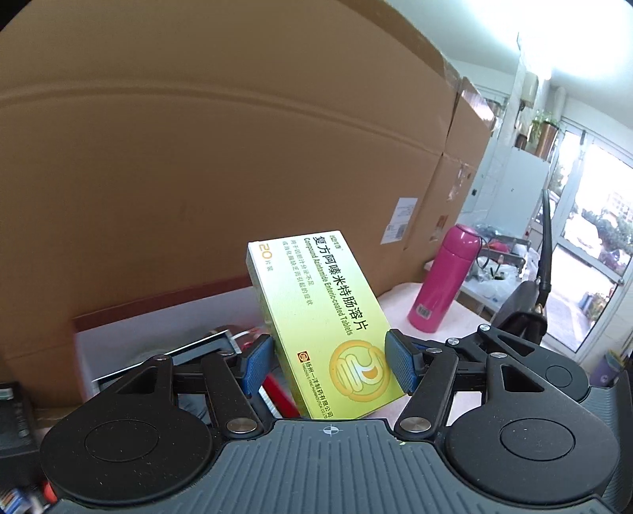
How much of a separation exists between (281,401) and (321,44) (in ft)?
1.085

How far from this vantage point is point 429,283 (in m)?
0.510

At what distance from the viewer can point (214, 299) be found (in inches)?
11.81

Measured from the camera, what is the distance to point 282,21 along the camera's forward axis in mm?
195

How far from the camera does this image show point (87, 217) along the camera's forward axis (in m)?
0.168

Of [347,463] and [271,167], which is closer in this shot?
[347,463]

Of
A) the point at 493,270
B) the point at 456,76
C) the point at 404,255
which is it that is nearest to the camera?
the point at 456,76

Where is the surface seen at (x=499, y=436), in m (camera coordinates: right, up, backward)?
(0.039, -0.038, -0.050)

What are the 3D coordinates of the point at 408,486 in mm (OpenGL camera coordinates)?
(15, -41, -42)

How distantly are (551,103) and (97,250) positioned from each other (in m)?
2.844

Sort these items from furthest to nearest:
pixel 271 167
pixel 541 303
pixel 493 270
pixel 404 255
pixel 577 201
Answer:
pixel 577 201, pixel 493 270, pixel 404 255, pixel 541 303, pixel 271 167

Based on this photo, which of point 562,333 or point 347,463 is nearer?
point 347,463

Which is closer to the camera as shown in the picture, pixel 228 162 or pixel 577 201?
pixel 228 162

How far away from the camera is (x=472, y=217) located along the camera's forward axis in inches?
44.50

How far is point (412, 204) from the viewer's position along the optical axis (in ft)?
1.817

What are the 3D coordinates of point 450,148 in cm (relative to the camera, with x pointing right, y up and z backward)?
(26.1, 24.9, -55.9)

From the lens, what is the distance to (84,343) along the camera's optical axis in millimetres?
193

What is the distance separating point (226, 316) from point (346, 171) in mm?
230

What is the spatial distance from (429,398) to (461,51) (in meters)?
3.026

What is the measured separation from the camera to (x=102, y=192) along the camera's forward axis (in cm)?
17.0

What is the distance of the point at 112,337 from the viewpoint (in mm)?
218

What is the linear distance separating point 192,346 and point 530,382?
23.2cm

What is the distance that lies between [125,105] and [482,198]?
1283mm
